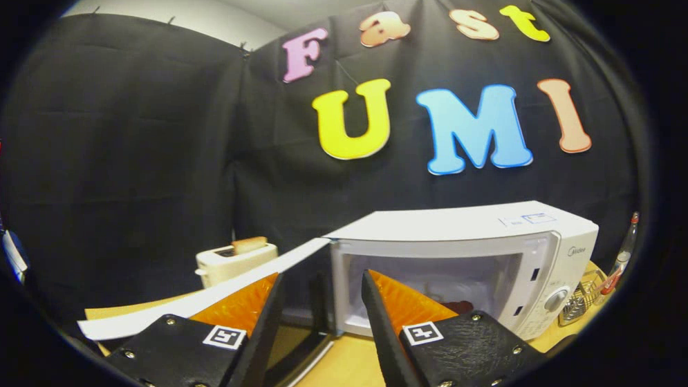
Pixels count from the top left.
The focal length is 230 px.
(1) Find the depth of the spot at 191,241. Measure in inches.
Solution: about 30.3 in
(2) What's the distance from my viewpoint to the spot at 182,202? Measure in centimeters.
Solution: about 75.9 cm
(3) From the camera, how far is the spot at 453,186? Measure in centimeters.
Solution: about 60.7 cm
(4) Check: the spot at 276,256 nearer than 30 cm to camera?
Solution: nope
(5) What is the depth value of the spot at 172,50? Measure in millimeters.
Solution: about 656 mm
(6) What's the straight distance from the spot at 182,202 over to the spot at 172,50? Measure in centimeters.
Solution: about 90.3 cm
